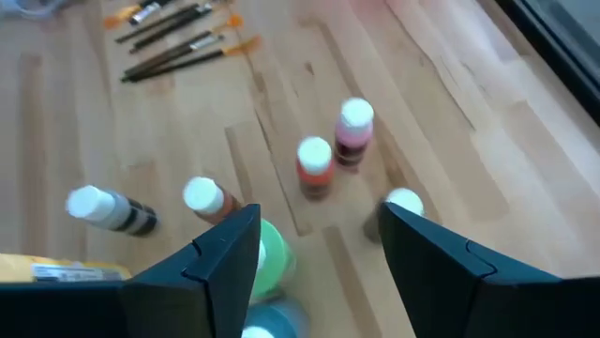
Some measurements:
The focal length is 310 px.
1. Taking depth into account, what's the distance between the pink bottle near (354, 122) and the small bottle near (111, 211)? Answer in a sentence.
Going straight from the pink bottle near (354, 122) to the small bottle near (111, 211) covers 0.221 meters.
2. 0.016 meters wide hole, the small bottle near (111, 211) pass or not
no
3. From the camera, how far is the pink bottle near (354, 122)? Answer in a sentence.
The camera depth at the pink bottle near (354, 122) is 0.252 meters.
